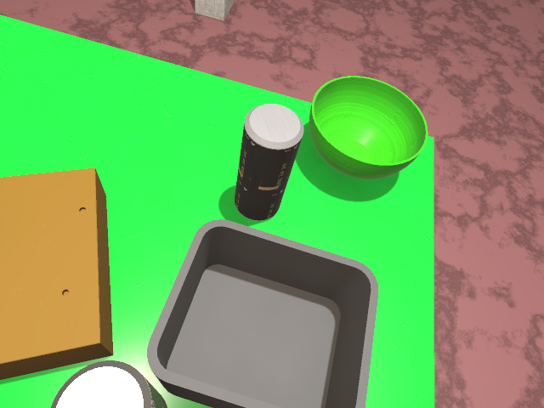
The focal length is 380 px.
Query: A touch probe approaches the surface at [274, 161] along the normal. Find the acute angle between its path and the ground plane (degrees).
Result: 0
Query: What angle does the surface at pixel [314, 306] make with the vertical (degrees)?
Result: 90
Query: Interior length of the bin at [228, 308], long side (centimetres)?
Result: 14
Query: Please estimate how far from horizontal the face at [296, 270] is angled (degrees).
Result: 90
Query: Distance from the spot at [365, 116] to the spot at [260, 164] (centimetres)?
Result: 23
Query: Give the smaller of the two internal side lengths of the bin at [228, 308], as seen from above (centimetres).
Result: 12
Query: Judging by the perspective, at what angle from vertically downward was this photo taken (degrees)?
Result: 33
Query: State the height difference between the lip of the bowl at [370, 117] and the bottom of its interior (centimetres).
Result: 7
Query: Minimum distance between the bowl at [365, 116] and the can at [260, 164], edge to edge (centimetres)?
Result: 5
